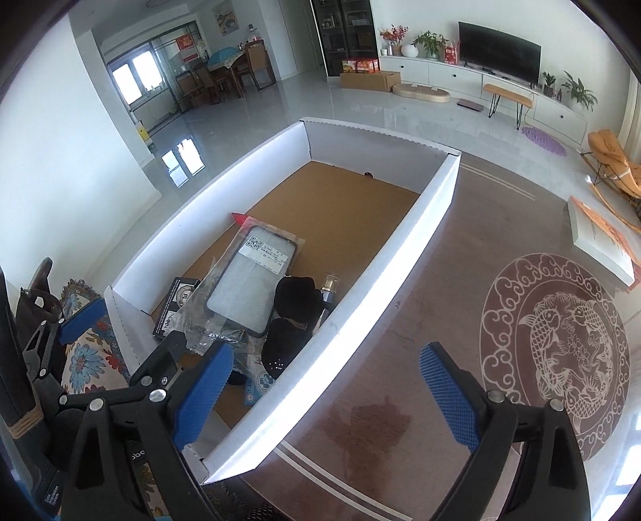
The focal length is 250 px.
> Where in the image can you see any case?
<248, 281>
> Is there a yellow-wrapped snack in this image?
no
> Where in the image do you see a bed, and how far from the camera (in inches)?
The camera can't see the bed from here.
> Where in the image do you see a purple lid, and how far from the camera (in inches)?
No purple lid in view, so I can't say.
